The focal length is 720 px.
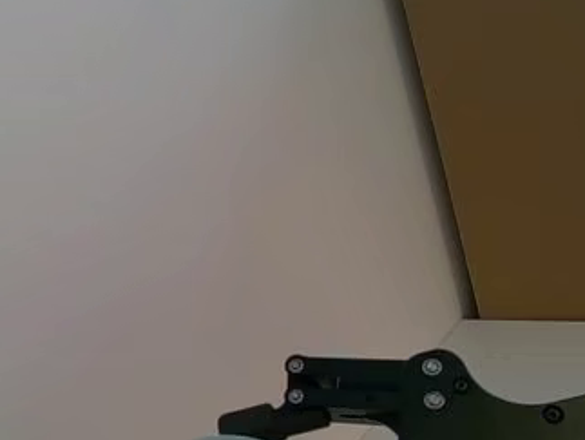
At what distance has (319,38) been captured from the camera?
0.739 metres

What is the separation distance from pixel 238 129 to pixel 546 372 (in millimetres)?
415

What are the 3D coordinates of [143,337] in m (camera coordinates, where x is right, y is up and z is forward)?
(-0.116, -0.092, 0.543)

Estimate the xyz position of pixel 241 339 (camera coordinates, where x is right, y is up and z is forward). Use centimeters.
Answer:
(-4.6, -10.7, 63.0)

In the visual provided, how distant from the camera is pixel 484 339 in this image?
873 millimetres

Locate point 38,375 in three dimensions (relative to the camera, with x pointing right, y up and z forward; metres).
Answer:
(-0.174, -0.107, 0.467)

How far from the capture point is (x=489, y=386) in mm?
767

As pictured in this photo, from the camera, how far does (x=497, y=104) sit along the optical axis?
32.38 inches

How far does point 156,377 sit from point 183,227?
12.5 centimetres

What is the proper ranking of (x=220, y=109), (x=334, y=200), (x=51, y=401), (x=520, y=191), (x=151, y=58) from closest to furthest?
(x=51, y=401) → (x=151, y=58) → (x=220, y=109) → (x=334, y=200) → (x=520, y=191)

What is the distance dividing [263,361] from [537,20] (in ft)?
1.439

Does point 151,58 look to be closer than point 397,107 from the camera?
Yes

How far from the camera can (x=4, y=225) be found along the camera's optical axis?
1.497ft

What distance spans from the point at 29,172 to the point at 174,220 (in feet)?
0.449

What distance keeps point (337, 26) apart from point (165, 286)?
35.3 cm

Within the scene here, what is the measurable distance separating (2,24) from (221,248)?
0.255m

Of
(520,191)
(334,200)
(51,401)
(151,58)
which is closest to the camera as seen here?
(51,401)

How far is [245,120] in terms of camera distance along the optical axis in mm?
650

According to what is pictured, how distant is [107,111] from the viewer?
528 millimetres

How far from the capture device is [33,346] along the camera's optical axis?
0.466 metres

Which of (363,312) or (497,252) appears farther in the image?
(497,252)

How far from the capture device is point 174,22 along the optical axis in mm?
582

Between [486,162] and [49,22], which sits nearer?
[49,22]
